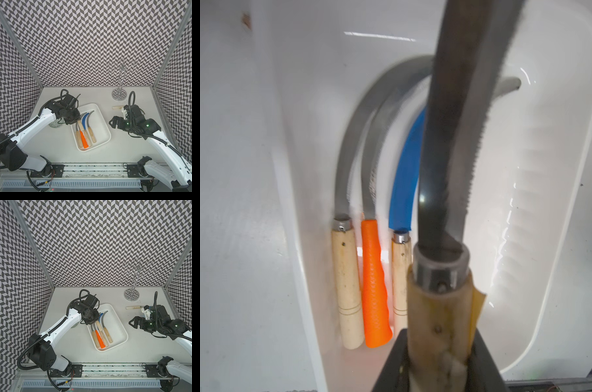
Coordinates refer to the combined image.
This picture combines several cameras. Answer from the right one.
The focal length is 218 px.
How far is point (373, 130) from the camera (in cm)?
20.0
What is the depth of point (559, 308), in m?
0.409
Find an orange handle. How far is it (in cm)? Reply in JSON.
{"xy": [374, 288], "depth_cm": 24.1}
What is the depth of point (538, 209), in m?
0.256
